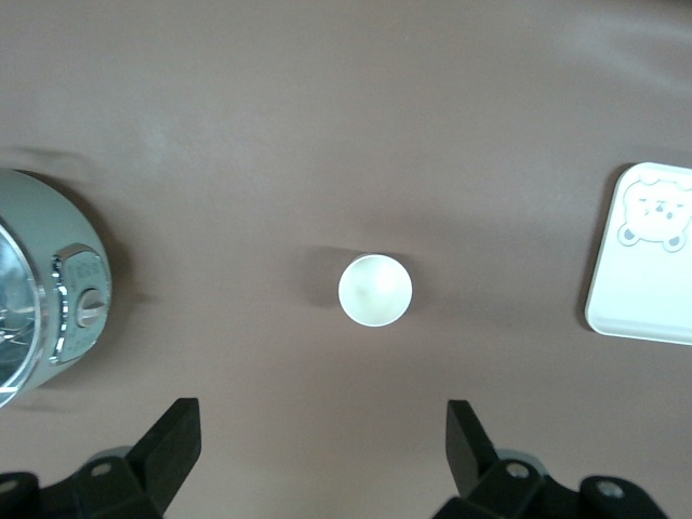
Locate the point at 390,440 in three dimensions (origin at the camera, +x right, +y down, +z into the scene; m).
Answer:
(0.056, 0.237, 0.562)

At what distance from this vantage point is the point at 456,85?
0.486 metres

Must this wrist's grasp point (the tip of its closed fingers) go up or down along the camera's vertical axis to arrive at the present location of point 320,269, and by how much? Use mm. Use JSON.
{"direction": "up", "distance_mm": 55}

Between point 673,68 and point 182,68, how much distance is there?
22.61 inches

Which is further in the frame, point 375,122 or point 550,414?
point 550,414

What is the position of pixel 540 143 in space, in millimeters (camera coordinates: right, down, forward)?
(230, -146, 504)

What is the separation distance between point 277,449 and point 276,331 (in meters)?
0.164

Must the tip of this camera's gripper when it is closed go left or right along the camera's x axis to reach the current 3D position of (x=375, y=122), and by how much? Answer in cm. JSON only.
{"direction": "right", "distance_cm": 4.1}

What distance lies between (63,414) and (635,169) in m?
0.777

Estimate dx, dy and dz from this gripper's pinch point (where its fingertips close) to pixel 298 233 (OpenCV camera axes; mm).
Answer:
(-50, -100, 342)

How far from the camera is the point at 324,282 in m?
0.519

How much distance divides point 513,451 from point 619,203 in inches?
14.04

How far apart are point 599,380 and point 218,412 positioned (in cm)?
51.1

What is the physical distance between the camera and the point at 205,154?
0.483m

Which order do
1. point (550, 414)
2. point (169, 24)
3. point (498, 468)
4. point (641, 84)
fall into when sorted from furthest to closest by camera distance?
point (550, 414), point (641, 84), point (169, 24), point (498, 468)

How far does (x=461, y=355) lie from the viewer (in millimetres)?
546

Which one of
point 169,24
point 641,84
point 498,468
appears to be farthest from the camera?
point 641,84

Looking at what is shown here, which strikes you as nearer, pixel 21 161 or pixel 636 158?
pixel 21 161

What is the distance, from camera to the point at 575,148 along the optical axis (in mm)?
507

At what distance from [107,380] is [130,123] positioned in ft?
1.034

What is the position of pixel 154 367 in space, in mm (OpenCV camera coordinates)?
(-246, 130, 525)

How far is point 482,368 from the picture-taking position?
55.1 cm

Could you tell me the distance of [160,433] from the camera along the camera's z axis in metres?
0.125

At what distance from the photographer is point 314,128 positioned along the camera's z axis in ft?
1.591

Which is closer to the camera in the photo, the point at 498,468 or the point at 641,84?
the point at 498,468

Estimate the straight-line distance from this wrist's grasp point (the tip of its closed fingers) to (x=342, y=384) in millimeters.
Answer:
391

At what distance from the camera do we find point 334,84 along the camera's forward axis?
0.478 metres
